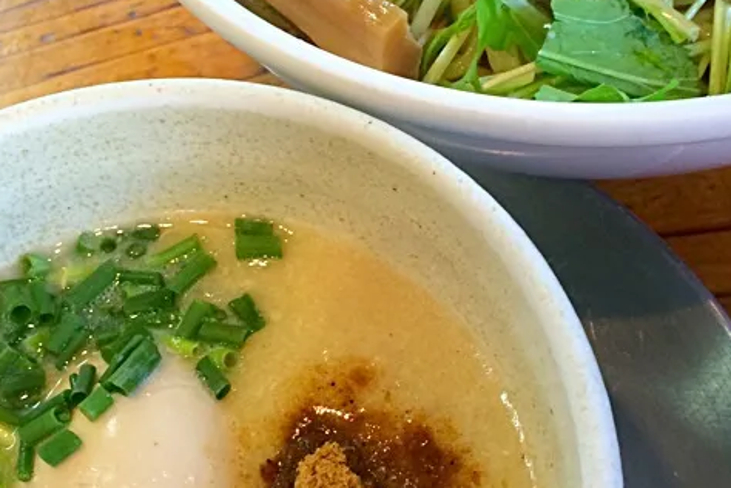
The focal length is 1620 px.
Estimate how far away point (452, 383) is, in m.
0.310
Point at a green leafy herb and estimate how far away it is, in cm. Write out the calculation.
Location: (614, 50)
Opposite edges: (549, 28), (697, 79)
Apparent span = sqrt((697 - 549)^2 + (79 - 28)^2) = 157 px
Physical span ≈ 3.3 cm
Distance = focal length * physical span / apparent span = 1620 * 3.3 / 157 = 34.1 cm
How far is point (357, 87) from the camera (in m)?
0.314
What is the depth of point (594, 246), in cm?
35.2
